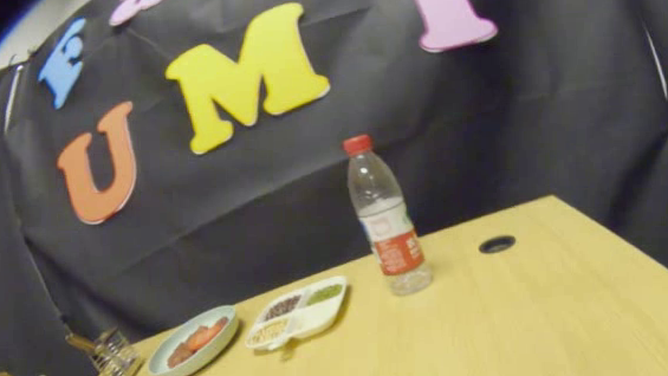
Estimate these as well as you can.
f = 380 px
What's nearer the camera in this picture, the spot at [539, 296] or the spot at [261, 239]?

the spot at [539, 296]

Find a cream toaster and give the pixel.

I can't tell, because I don't see any cream toaster.

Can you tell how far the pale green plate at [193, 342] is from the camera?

approximately 0.610 m

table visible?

yep

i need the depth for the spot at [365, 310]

approximately 0.466 m

